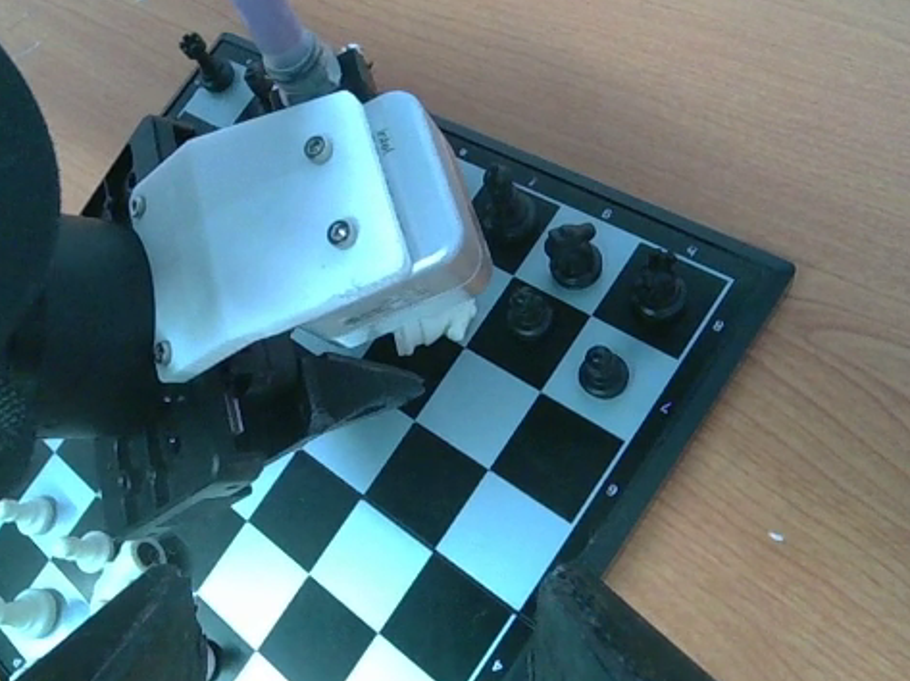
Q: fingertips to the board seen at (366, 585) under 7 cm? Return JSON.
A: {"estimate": false}
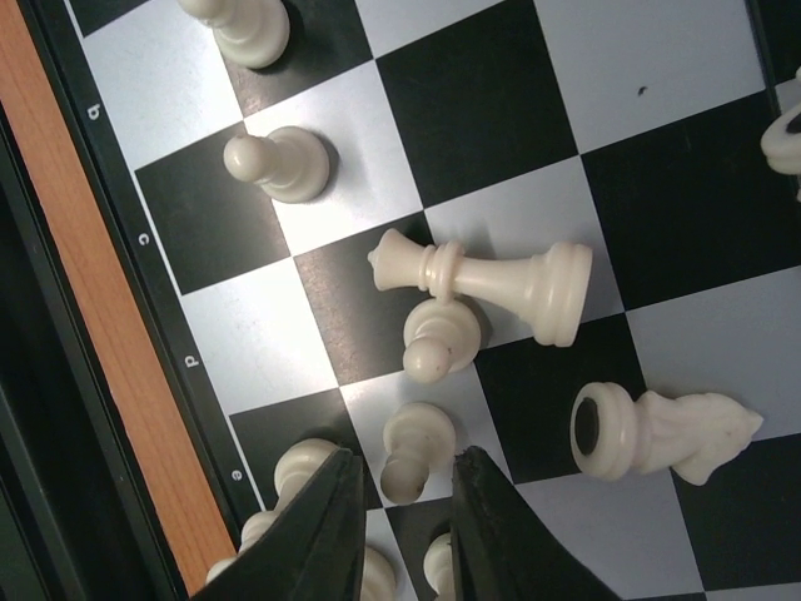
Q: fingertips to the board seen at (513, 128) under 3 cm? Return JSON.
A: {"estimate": false}
